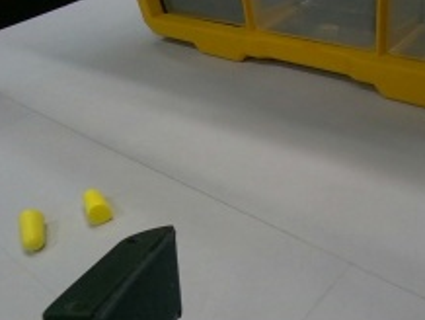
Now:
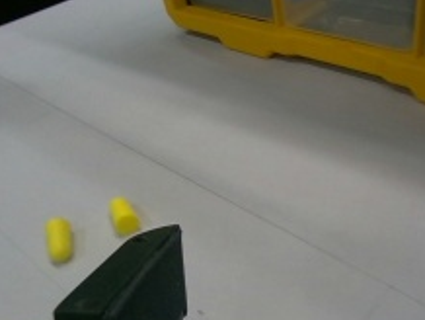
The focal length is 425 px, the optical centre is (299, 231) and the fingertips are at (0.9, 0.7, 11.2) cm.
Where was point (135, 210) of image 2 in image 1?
[108, 202]
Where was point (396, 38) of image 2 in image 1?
[361, 37]
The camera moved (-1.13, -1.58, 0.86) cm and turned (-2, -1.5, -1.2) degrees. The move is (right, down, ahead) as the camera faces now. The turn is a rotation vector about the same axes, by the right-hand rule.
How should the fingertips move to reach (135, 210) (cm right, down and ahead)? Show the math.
Same point in image 1: (108, 202)
Lens distortion: small
Corrected for the turn = (108, 202) rotated by (2, 1.5, 1.2) degrees = (121, 184)
Parallax in y = 184 − 210 = -26 px
Pixels from centre = 184 − 231 = -47 px
Depth = (focal length × move down − pixels from centre × move ahead) ÷ parallax = (425 × (-1.58) − (-47) × 0.86) ÷ (-26) = (-671.5 − (-40.42)) ÷ (-26) = -631.08 ÷ (-26) = 24.3 cm
Right of the camera = (x − centre x) × depth ÷ focal length = (135 − 299) × 24.3 ÷ 425 = -9.4 cm
Down from the camera = (y − centre y) × depth ÷ focal length = (210 − 231) × 24.3 ÷ 425 = -1.2 cm
Offset = (right, down, depth) − fingertips = (-9.4, -1.2, 24.3) − (0.9, 0.7, 11.2) = (-10.3, -1.9, 13.1) cm
If I closed now, would that point be between the fingertips? no
